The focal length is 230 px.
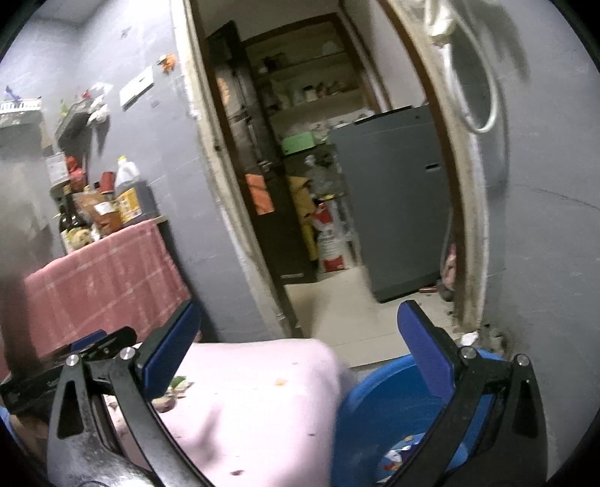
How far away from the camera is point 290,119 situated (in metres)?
1.696

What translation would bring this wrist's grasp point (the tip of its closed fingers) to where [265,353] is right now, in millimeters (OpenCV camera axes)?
(-43, 125, 164)

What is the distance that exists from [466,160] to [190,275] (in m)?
0.942

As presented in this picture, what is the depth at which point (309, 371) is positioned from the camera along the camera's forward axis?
0.789 feet

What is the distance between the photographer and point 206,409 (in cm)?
20.8

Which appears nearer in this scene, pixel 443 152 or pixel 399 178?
pixel 443 152

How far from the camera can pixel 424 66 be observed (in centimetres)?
46.7

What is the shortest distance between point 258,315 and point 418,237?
2.477 feet

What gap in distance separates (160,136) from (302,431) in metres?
0.804

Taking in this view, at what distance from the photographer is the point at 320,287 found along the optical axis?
1465mm

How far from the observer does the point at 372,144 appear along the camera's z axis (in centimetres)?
85.2

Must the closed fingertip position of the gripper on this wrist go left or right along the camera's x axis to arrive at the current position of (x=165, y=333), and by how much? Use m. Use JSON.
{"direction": "left", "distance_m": 0.056}

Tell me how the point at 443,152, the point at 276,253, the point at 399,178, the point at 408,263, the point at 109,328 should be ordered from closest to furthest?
the point at 109,328 → the point at 443,152 → the point at 399,178 → the point at 408,263 → the point at 276,253

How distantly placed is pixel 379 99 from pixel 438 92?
1201mm

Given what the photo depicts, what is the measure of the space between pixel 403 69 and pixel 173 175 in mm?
1231

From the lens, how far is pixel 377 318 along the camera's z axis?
38.81 inches

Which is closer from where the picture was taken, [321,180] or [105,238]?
[105,238]

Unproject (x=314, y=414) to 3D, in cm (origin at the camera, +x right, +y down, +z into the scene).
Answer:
(1.9, 17.9, 18.4)

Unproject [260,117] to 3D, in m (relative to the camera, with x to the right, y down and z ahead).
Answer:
(-0.220, -0.767, 1.305)

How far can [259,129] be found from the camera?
1.332 metres

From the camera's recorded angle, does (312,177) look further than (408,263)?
Yes

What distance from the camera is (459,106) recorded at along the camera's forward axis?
349 mm

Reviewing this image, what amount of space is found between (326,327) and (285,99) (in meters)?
1.711

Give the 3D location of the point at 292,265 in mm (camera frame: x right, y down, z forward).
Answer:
(-20, 182, 1561)

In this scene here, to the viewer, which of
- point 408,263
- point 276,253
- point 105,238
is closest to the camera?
point 105,238

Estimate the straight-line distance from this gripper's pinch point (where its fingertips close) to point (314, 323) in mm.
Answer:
1086

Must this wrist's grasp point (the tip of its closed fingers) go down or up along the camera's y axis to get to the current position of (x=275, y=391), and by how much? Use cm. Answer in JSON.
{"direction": "down", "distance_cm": 13.6}
